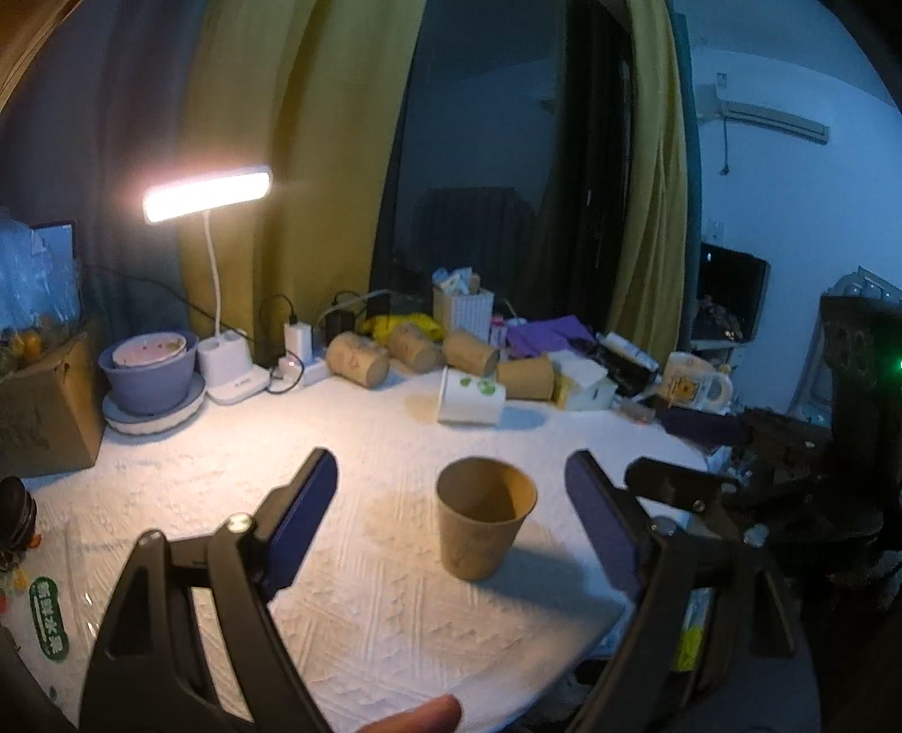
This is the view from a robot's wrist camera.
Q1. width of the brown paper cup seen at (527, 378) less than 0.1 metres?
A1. Yes

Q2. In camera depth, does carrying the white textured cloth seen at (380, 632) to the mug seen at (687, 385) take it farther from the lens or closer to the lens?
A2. farther

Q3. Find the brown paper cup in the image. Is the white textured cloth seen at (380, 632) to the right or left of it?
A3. left

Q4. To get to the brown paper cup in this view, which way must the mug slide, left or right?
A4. left

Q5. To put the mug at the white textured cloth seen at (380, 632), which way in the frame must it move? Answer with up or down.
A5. down

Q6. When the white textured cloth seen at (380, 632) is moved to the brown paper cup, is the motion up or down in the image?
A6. up

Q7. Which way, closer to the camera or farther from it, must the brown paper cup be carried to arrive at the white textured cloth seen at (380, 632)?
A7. closer

